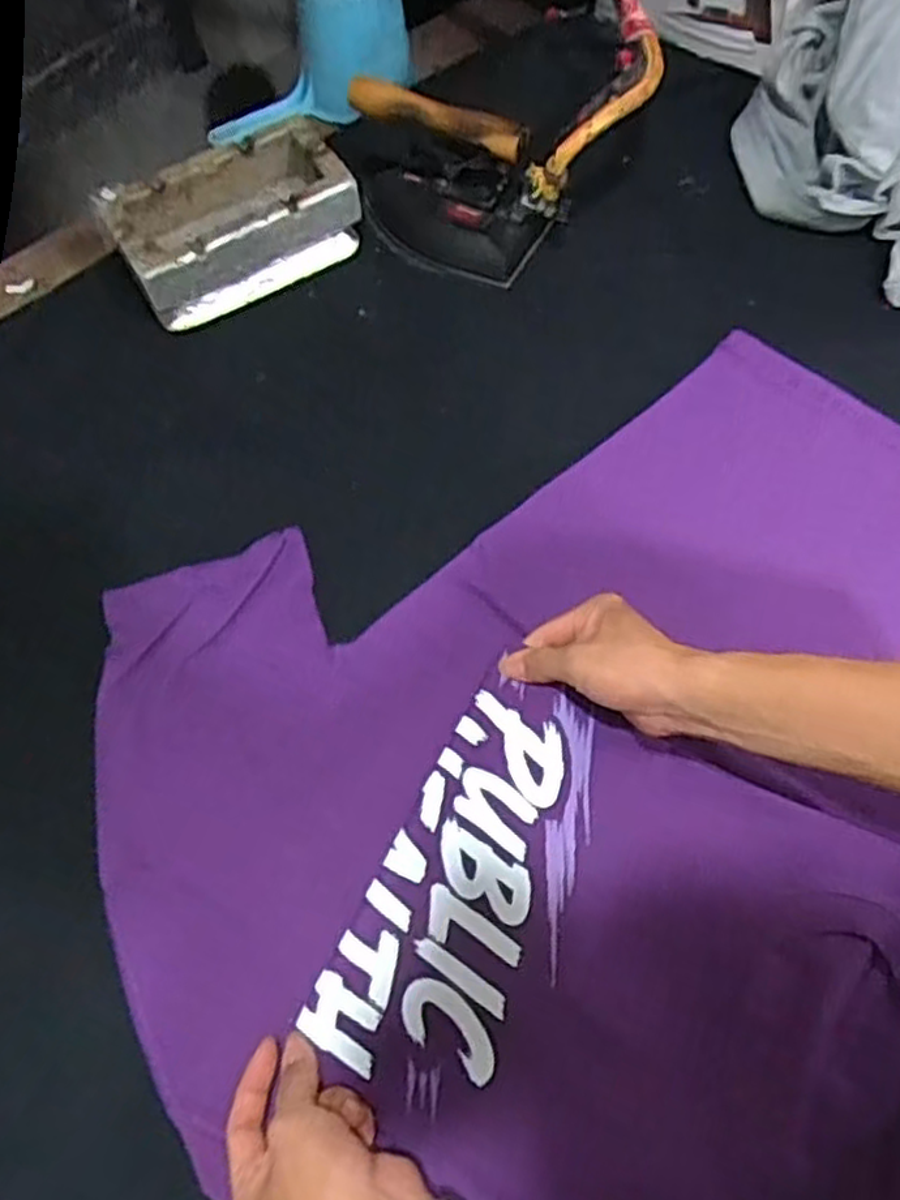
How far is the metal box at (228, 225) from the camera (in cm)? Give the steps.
Opposite edges: (130, 267), (355, 178)
Real size ≈ 23.0 cm
Size in the image = √((355 - 130)² + (267 - 178)²) = 242 px
Focal length ≈ 840 px
Distance from the camera = focal length · real size / size in the image = 840 · 23.0 / 242 = 79.8 cm
